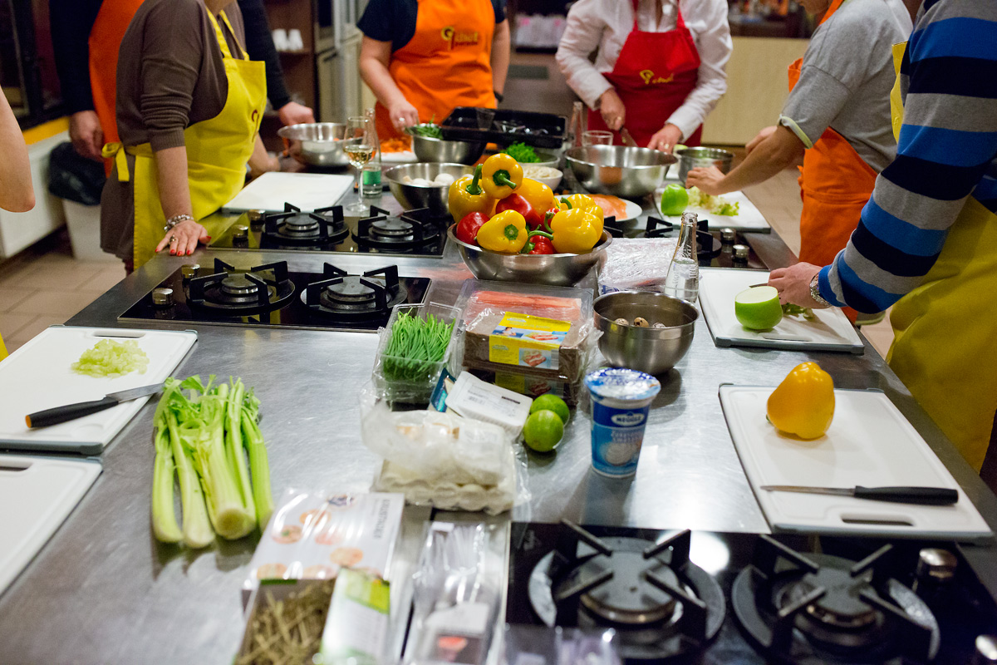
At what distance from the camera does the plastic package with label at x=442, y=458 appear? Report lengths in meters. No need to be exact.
1.4
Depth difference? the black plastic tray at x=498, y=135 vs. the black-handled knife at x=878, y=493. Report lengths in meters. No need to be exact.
1.4
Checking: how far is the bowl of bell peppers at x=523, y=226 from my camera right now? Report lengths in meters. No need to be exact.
1.9
